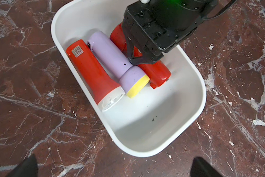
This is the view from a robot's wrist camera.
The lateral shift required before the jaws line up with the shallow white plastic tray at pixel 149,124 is 6.1 centimetres to the right.
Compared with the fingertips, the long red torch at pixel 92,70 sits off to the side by 3.4 centimetres to the left.
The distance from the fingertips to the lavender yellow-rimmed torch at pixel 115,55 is 21.5 centimetres.
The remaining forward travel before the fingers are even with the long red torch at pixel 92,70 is 18.5 centimetres.
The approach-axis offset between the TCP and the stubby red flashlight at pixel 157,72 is 19.8 centimetres.
